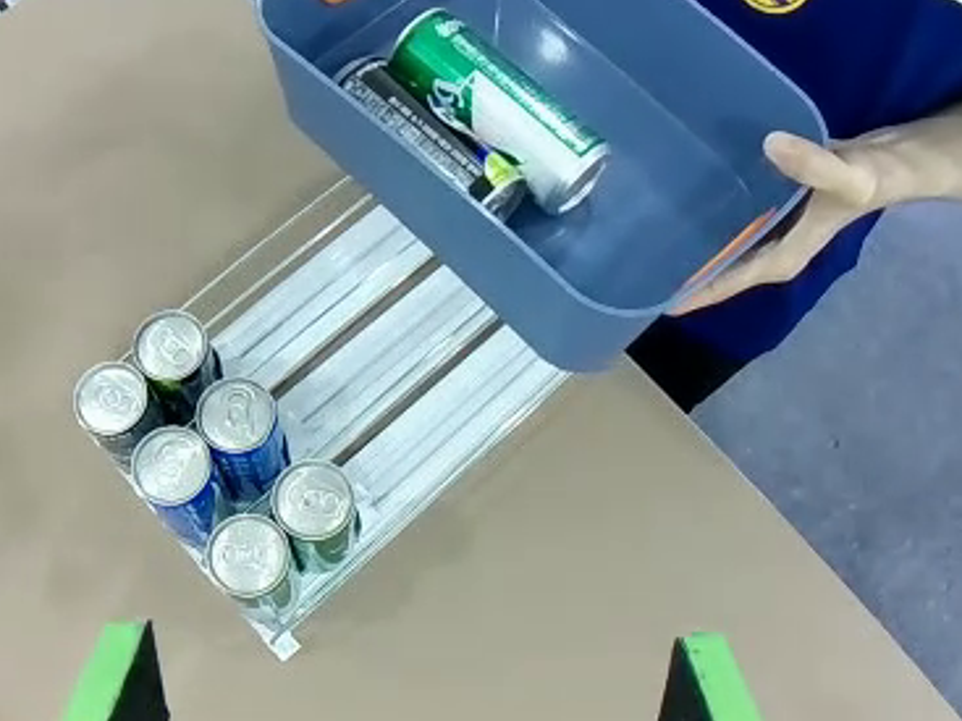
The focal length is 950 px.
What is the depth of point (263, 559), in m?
0.566
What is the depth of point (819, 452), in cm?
172.0
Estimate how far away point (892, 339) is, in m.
1.812
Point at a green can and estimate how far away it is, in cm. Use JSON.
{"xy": [446, 64], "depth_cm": 49.8}
